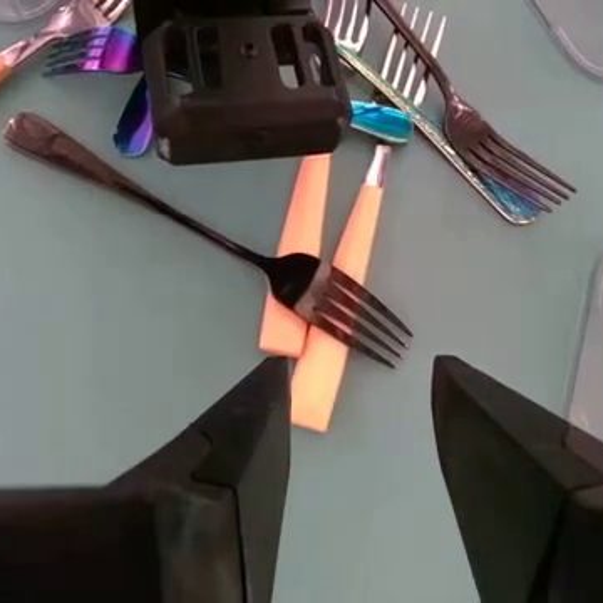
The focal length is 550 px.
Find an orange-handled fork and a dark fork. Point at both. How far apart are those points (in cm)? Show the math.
Orange-handled fork: pixel (319, 369), depth: about 22.1 cm
Dark fork: pixel (312, 287), depth: about 22.6 cm
Gap in the image plane: about 3.3 cm
Depth gap = 22.6 - 22.1 = 0.5 cm
Distance = sqrt(gap in the image plane^2 + depth gap^2) = sqrt(3.3^2 + 0.5^2) = 3.3 cm
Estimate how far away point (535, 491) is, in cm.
6.6
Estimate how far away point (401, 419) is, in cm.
22.9
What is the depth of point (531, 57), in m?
0.274
